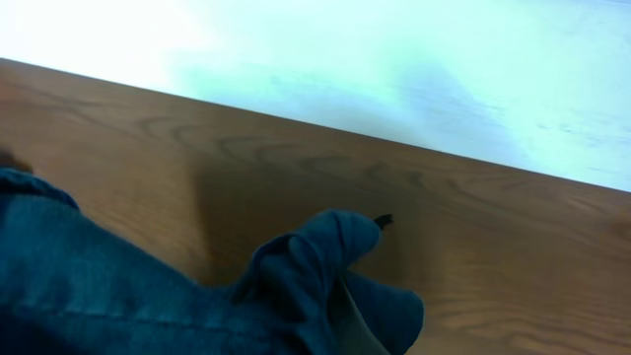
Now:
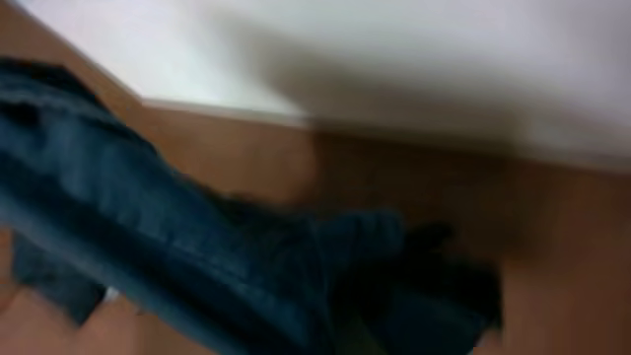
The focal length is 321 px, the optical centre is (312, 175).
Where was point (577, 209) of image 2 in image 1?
[394, 178]
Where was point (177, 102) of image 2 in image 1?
[47, 68]
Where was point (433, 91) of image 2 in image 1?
[311, 89]
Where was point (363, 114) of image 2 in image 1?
[254, 104]
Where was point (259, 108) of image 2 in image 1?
[153, 88]
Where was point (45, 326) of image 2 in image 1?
out of view
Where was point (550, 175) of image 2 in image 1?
[381, 157]
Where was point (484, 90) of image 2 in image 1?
[344, 92]
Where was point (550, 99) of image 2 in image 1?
[382, 103]
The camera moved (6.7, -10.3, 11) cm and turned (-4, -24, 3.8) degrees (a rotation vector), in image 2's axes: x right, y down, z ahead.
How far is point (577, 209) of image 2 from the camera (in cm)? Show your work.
Match in image 1: (394, 178)
Lens distortion: small
With the camera's turn undone = (394, 178) rotated by (4, 24, -3.8) degrees = (565, 141)
Parallax in y = 141 − 209 = -68 px
Pixels from centre = 141 − 175 = -34 px
Depth = (focal length × move down − pixels from centre × move ahead) / parallax = (321 × (-10.3) − (-34) × 11) / (-68) = (-3306.3 − (-374)) / (-68) = -2932.3 / (-68) = 43.1 cm
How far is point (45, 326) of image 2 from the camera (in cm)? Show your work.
Match in image 1: out of view, so can't triangulate
Depth by eye ≈ 73.4 cm
